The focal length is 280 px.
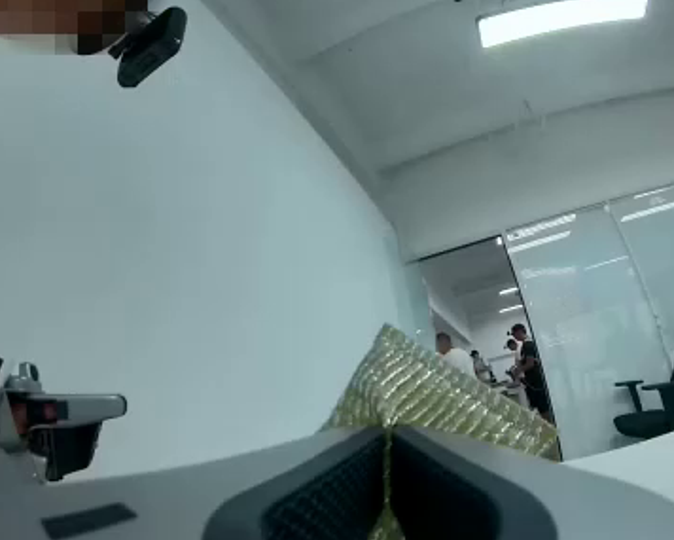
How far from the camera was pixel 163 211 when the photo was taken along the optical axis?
659 mm

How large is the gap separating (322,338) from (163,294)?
630mm

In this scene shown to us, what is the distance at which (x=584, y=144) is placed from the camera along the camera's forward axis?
2234 millimetres

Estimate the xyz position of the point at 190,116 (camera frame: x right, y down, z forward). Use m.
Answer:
(-0.453, -0.457, 0.795)

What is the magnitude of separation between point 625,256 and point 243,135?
10.005 ft

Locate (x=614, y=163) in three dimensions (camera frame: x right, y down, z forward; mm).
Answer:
(2773, -1170, 2013)

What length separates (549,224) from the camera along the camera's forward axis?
7.426 feet

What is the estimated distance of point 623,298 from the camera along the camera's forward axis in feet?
5.631

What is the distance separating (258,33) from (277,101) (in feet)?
2.630

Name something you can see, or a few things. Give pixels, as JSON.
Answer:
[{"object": "gold-green mesh scrubber", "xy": [443, 391]}]

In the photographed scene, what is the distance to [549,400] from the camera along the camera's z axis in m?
1.834

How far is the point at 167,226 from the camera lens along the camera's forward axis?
65.9cm

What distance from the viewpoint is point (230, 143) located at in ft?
3.082

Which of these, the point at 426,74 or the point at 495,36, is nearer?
the point at 495,36

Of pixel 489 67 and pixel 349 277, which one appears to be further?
pixel 489 67

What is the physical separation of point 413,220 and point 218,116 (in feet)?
8.009

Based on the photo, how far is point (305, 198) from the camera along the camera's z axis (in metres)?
1.325

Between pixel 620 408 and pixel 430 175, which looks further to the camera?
pixel 430 175
